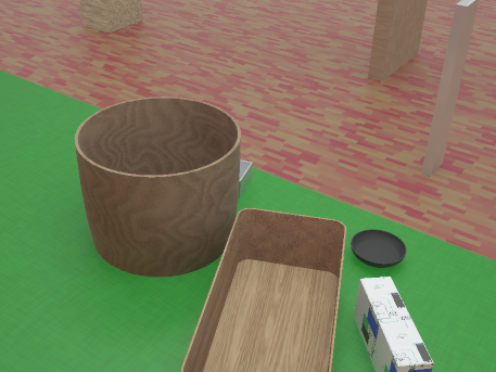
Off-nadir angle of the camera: 56°
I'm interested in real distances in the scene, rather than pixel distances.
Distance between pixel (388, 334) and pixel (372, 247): 19.5 centimetres
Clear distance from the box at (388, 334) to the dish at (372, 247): 6.7 centimetres
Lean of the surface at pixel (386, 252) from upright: 90°
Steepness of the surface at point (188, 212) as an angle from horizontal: 89°
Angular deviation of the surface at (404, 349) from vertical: 90°
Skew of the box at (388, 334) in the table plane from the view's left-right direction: 82°
